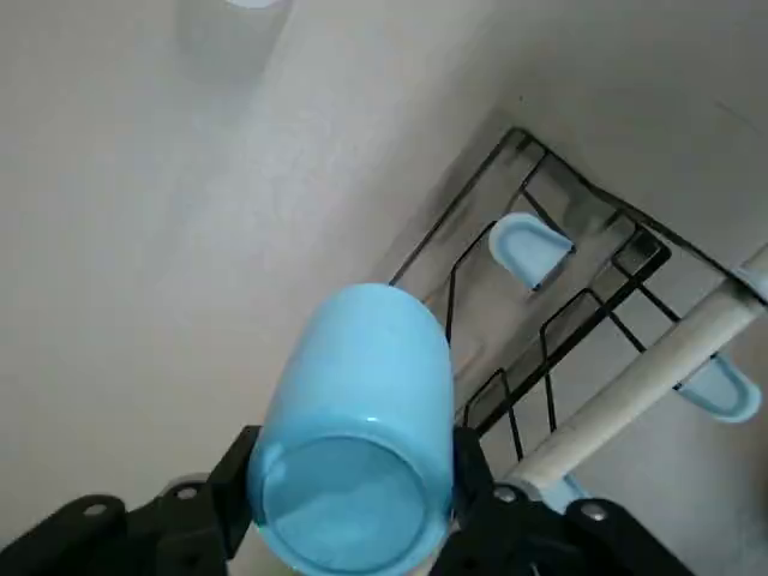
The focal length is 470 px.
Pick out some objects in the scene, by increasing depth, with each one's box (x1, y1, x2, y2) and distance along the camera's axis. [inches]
- white cylindrical rod: [511, 245, 768, 488]; 5.6 in
- black wire rack: [390, 127, 767, 460]; 12.1 in

